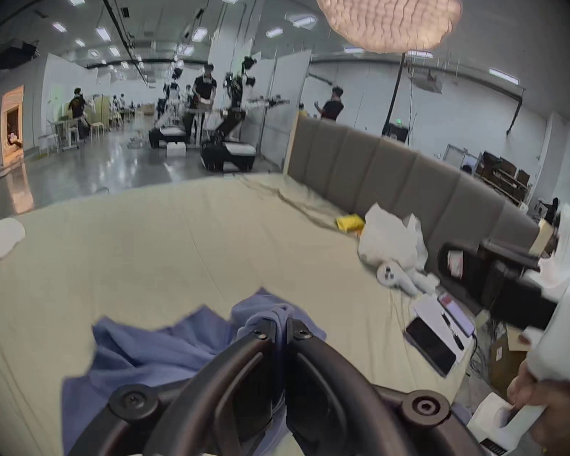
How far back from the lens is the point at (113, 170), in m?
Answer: 1.996 m
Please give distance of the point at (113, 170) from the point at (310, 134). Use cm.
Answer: 261.7 cm
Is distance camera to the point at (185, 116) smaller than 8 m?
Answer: Yes
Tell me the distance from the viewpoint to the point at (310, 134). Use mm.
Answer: 920 mm
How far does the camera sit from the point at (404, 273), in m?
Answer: 0.494 m
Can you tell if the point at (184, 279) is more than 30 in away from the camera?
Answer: No
